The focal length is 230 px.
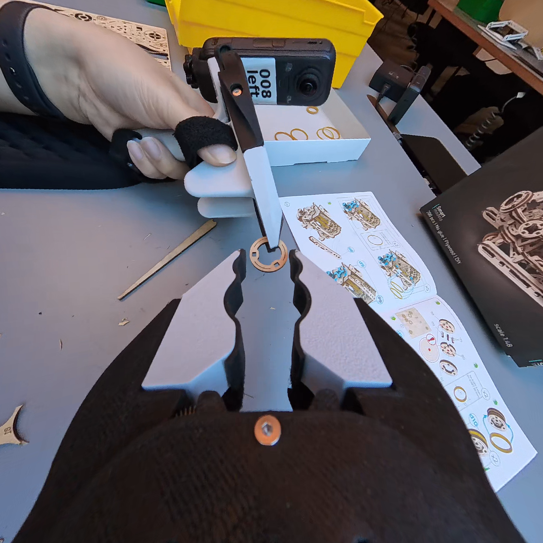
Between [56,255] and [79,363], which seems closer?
[79,363]

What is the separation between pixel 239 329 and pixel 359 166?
337mm

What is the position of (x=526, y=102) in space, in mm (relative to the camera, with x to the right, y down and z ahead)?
(1276, -846, 1139)

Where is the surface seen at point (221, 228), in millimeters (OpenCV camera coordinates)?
(-49, -42, 223)

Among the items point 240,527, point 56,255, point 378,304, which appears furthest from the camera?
point 378,304

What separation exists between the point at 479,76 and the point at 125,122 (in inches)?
81.39

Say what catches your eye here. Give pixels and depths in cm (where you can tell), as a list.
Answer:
- flat wooden ring [268,268]
- offcut [10,429]: 12.5 cm
- thin wooden stick [167,260]: 19.2 cm
- black box [499,249]: 23.5 cm
- grey table [73,249]: 17.9 cm
- instruction booklet [382,293]: 23.0 cm

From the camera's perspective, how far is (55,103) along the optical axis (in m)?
0.171

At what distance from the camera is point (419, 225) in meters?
0.304

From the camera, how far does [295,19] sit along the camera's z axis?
31.4cm

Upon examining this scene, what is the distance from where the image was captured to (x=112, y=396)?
0.060 m

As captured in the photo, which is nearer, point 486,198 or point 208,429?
point 208,429

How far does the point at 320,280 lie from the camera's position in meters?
0.104

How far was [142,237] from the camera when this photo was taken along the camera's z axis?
19.9 centimetres

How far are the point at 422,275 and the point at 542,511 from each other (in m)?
0.203

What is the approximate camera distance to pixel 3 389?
0.439ft

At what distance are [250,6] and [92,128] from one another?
259mm

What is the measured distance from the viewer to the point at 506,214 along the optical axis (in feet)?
0.760
